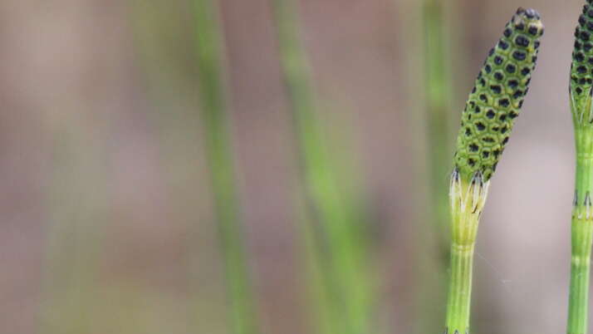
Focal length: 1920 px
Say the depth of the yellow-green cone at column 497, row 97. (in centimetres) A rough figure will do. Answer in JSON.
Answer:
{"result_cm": 25}
